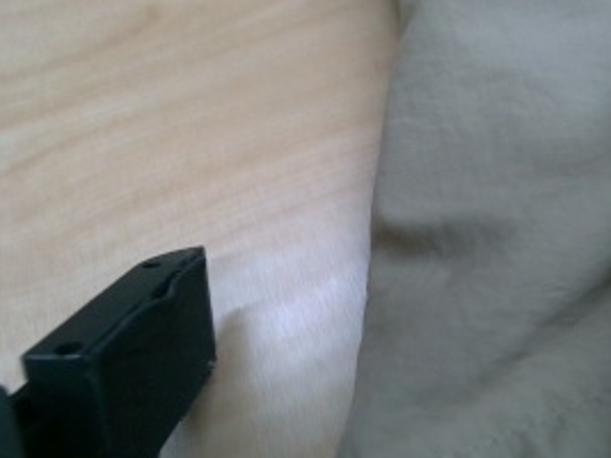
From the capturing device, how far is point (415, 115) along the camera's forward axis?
10.6cm

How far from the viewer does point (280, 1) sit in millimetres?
156

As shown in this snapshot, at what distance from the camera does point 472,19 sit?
0.122m

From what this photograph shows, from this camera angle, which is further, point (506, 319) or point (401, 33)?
point (401, 33)

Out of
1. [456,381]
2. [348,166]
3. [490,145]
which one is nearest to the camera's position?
[456,381]

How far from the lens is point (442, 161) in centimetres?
9.8

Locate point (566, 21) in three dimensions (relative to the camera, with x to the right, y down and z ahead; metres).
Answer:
(0.068, -0.054, 0.122)

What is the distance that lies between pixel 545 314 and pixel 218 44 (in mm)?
116

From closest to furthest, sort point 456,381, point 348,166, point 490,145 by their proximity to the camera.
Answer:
1. point 456,381
2. point 490,145
3. point 348,166

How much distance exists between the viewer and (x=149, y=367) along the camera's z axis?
2.56 inches

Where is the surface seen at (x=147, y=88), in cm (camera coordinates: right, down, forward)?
(-4.2, -3.8, 14.2)

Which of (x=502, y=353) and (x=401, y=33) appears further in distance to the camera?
(x=401, y=33)

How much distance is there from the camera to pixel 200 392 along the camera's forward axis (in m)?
0.099

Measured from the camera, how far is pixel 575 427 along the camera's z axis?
2.83 inches

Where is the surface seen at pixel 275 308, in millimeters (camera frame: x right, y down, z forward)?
(-6, 17, 107)

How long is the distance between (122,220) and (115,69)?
0.051 meters

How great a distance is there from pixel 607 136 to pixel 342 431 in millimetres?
82

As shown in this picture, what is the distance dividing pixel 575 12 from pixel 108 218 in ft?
0.425

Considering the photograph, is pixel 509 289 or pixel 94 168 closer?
pixel 509 289

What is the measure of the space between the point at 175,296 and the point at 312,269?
0.043 meters

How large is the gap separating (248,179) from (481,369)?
71 millimetres

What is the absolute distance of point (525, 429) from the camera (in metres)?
0.073

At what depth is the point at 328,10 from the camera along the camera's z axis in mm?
153
